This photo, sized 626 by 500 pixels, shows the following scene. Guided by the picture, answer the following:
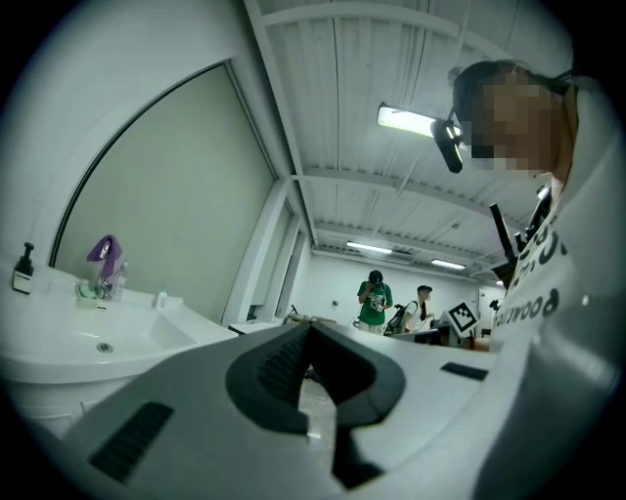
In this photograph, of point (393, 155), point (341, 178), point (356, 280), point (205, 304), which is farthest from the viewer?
point (356, 280)

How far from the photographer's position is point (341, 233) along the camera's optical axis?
3.299 meters

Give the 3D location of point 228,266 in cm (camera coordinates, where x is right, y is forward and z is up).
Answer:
(-85.9, 142.2, -17.5)

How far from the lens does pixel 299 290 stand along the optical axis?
369.9 centimetres

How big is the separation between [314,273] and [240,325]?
2802mm

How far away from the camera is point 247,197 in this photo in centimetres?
150.5

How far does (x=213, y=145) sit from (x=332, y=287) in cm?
371.8

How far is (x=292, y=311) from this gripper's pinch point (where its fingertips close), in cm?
355.1

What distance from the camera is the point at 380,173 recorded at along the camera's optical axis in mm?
1793

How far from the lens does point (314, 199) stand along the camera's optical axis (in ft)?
8.814

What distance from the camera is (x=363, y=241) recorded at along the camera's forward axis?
3.425 meters

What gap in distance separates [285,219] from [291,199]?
367 mm

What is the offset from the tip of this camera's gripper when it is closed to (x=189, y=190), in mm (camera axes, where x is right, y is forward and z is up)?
(-870, 725, 471)

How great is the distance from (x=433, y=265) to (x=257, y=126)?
506.2 centimetres

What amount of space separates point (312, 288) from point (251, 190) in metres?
2.977

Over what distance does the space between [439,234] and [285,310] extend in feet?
12.007

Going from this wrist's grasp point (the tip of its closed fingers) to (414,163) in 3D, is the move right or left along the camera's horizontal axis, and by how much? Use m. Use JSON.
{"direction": "right", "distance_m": 1.098}

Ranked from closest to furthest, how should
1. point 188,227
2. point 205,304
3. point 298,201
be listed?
point 188,227 < point 205,304 < point 298,201

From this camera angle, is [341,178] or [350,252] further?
[350,252]

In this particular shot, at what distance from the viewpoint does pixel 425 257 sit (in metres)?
3.405

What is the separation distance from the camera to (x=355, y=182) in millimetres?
1852

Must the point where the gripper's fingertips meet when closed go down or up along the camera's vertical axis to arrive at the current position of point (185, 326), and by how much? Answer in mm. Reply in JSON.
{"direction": "down", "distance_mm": 310}

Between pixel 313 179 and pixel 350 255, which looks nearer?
pixel 313 179

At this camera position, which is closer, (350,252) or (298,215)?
(298,215)

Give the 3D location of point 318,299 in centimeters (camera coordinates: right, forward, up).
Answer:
(19.9, 375.6, -131.4)

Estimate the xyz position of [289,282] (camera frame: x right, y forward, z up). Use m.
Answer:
(-0.468, 3.113, -0.719)

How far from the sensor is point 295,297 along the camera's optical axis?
11.201ft
